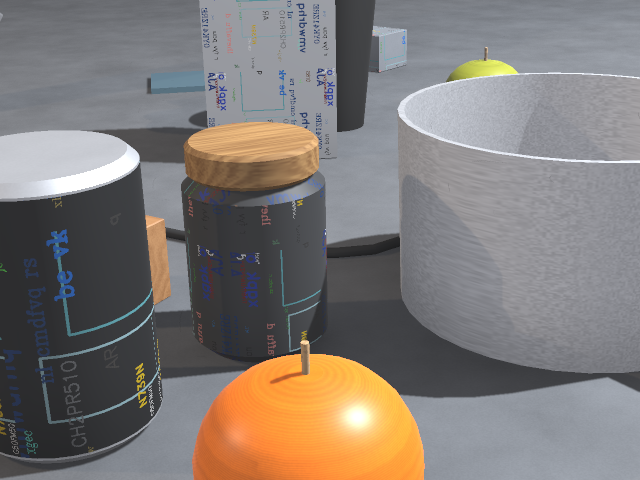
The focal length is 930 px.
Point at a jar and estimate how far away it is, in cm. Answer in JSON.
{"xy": [255, 239], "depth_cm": 38.5}
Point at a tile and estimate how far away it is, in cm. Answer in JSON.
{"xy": [177, 82], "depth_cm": 93.5}
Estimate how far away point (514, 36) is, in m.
1.172
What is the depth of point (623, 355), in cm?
39.5
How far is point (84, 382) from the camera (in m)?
0.333
